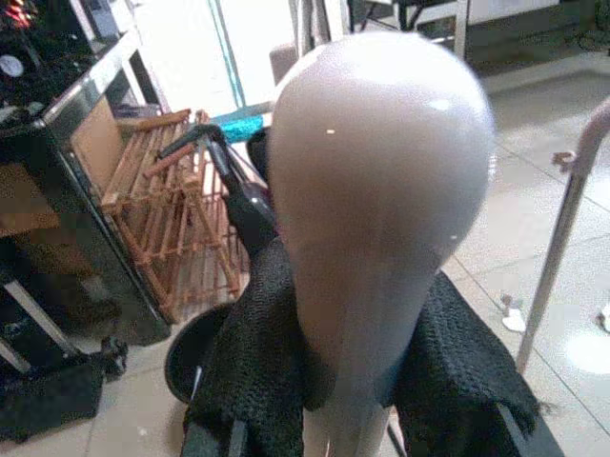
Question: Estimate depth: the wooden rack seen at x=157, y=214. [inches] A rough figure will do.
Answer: Close to 47 in.

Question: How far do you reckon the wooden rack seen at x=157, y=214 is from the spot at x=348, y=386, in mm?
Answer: I'd say 1218 mm.

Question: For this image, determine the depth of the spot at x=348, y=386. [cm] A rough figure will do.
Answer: Estimated at 7 cm.

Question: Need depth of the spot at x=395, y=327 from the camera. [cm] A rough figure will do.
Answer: It's 6 cm away.

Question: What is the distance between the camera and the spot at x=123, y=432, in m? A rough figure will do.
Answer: I'd estimate 0.93 m.

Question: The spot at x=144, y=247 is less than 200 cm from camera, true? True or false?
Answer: True.

